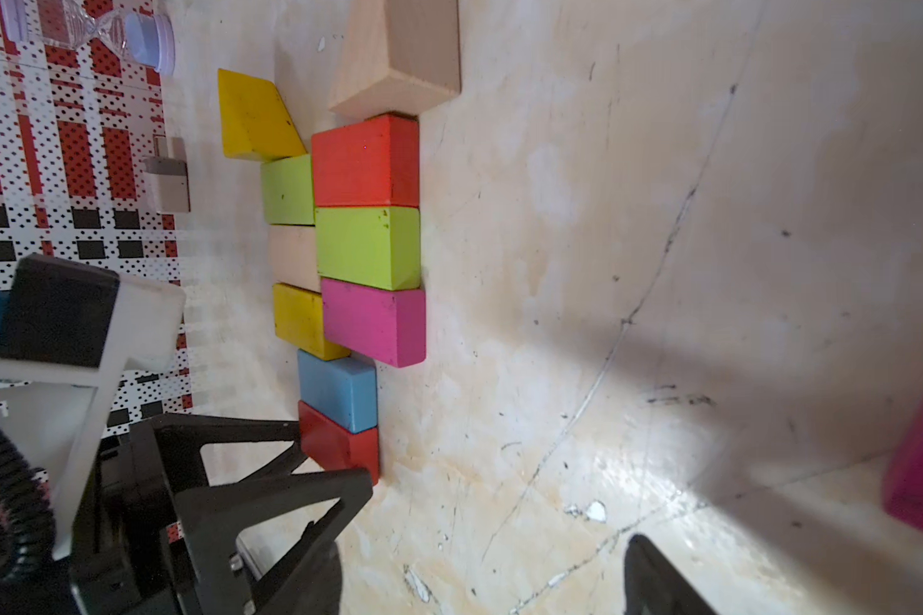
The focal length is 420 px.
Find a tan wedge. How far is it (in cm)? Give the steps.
Location: (396, 39)
Endpoints: (344, 42), (459, 42)
Span in the image = 459 - 344 = 115 px
Actual span ≈ 3.7 cm
Distance from the camera = focal length × actual span / span in the image = 420 × 3.7 / 115 = 13.5 cm
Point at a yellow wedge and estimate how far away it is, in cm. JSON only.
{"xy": [254, 115], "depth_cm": 21.7}
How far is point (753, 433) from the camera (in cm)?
9.8
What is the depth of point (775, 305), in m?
0.091
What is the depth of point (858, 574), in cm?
8.8
